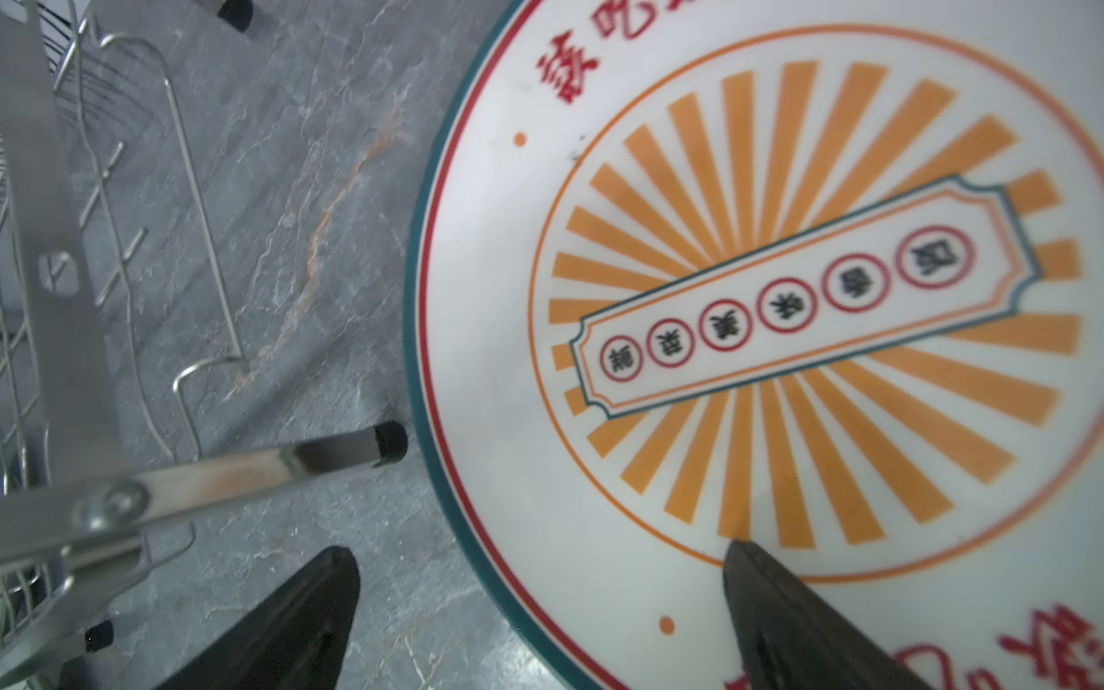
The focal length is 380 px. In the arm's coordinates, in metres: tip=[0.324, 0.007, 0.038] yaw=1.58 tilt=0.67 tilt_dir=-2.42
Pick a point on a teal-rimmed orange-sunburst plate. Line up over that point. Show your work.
Teal-rimmed orange-sunburst plate: pixel (777, 299)
Spot straight below the gripper: (573, 521)
Error right in the image ~ 0.055 m
Error up in the image ~ 0.060 m
Image right, in the arm's axes = (cos(yaw), sin(yaw)) = (cos(1.58), sin(1.58)) = (-0.009, 1.000)
Image up, in the arm's axes = (-sin(yaw), cos(yaw)) = (-1.000, -0.009)
Move = error right * image right + error up * image up = 0.055 * (-0.009, 1.000) + 0.060 * (-1.000, -0.009) = (-0.060, 0.054) m
New position = tip + move = (0.324, 0.007) + (-0.060, 0.054) = (0.264, 0.061) m
Distance to move = sqrt((-0.060)**2 + 0.054**2) = 0.081 m
Lined up before moving (within 0.02 m)? 0.081 >= 0.02, so no
